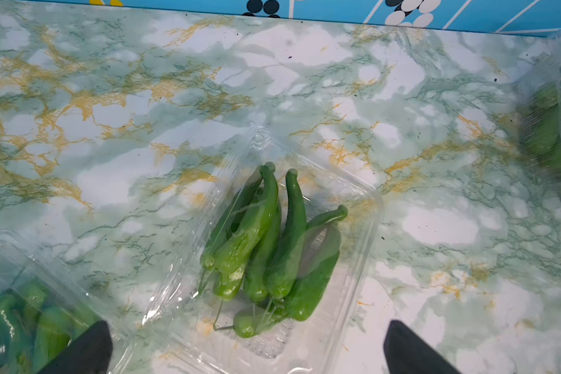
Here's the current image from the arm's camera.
Input: Tell me the sideways offset of the pepper at <280, 278> relative to the end effector.
A: 3 cm right
B: 3 cm left
Output: A: 3 cm right
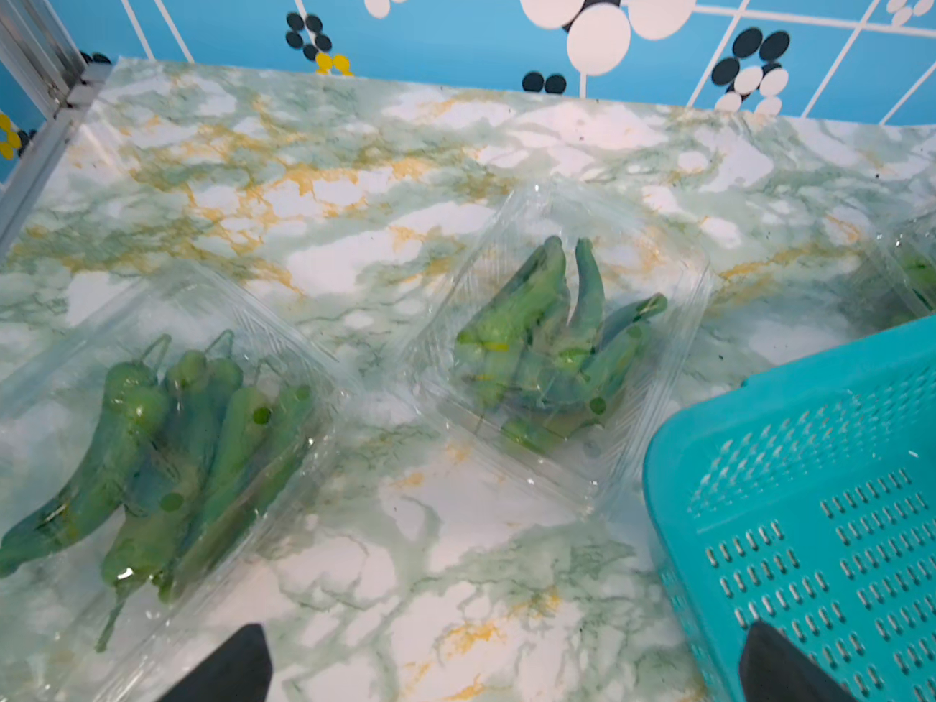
Input: Tell me the sideways offset of the container at <10, 631> relative to the end effector.
A: 23 cm right
B: 23 cm left
Output: B: 23 cm left
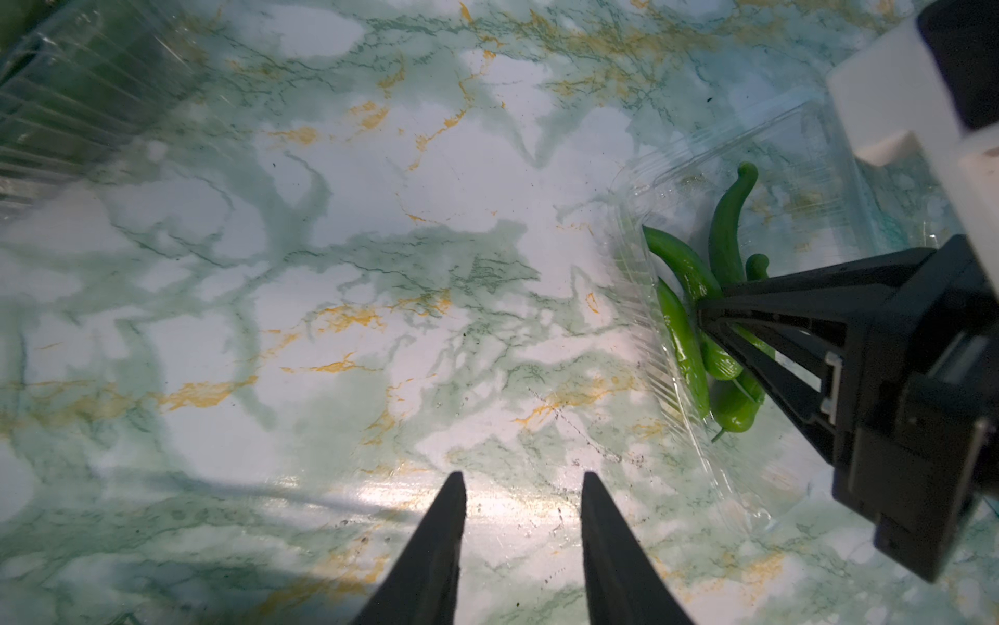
Input: Tell me the sideways offset of the pepper at <723, 241> relative to the end effector.
A: 12 cm right
B: 12 cm left
Output: A: 12 cm right
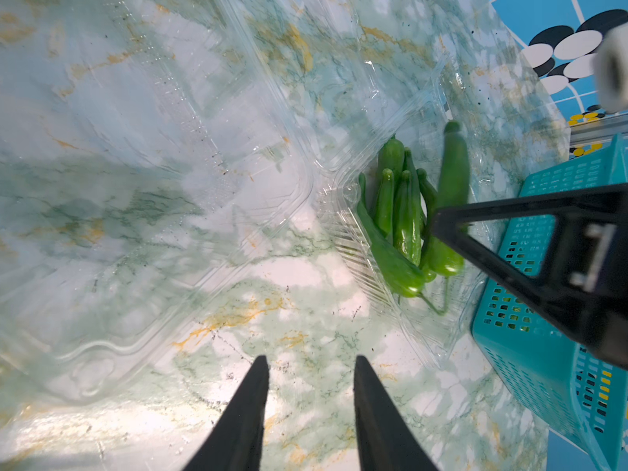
Input: Tell me the sideways offset of the small green pepper at <404, 277> relative to the end effector.
A: 8 cm left
B: 8 cm right
Output: B: 8 cm right
